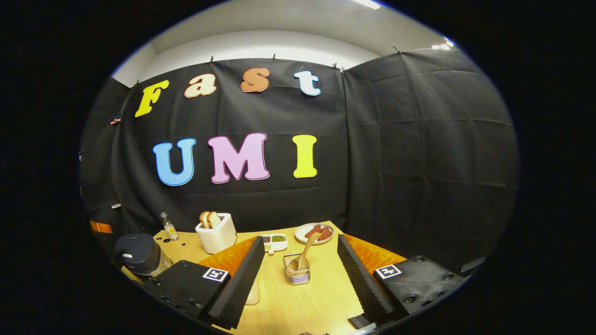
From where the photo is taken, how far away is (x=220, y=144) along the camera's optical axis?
2.513 feet

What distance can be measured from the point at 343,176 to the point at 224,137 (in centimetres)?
87.2

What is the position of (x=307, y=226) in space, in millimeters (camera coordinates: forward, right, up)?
(775, 50, -344)

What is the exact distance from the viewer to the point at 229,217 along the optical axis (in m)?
0.651

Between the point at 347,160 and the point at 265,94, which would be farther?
the point at 347,160

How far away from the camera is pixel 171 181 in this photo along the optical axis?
0.663 meters

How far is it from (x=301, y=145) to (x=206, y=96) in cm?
75.3

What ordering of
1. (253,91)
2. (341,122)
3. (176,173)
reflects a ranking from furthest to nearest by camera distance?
1. (341,122)
2. (253,91)
3. (176,173)

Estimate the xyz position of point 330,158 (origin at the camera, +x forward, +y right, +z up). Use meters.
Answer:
(1.039, 0.229, 0.103)

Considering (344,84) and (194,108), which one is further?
(344,84)

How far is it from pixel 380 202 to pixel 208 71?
161.4cm

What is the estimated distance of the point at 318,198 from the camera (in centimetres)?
101.8

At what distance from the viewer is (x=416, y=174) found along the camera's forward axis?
672 mm

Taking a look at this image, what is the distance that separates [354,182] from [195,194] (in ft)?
3.585

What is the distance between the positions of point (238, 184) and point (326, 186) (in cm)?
58.8

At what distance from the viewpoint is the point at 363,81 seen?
0.942m

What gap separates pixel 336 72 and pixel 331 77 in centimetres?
13.2

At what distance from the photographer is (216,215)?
0.587 m

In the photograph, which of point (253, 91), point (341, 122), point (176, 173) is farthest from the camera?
point (341, 122)

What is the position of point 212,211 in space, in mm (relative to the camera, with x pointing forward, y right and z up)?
(772, -517, -272)

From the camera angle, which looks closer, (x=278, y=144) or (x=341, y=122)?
(x=278, y=144)

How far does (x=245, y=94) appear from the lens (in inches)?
31.28

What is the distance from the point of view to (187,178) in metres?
0.710
